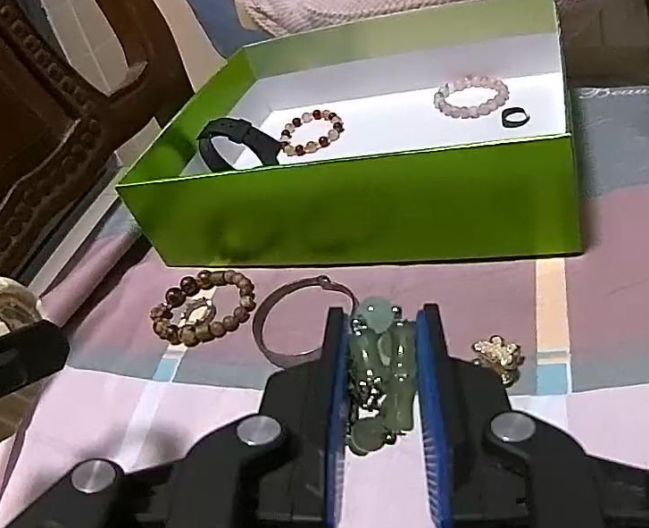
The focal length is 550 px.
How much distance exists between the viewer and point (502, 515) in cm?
6.4

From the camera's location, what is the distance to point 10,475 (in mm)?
277

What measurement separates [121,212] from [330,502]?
37.6 cm

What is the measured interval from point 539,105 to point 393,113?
117mm

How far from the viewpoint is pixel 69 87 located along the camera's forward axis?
1.201ft

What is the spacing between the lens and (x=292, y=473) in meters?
0.07

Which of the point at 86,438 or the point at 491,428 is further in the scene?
the point at 86,438

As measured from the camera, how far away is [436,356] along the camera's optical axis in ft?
0.32

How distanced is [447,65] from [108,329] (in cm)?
32.2

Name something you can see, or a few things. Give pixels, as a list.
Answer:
- dark bead bracelet (205,306)
- thin bangle (297,319)

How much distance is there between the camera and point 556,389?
0.708ft

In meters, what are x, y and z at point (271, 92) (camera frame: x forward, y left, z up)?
(0.480, 0.050, 0.153)

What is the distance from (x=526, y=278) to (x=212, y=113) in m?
0.28

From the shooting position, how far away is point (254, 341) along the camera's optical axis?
300 mm

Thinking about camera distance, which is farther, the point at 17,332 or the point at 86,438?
the point at 86,438

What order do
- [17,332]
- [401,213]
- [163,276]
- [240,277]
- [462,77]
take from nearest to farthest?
1. [17,332]
2. [401,213]
3. [240,277]
4. [163,276]
5. [462,77]

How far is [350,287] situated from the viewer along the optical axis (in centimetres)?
30.4

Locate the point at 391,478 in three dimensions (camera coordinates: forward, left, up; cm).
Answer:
(21.6, -2.6, -9.0)
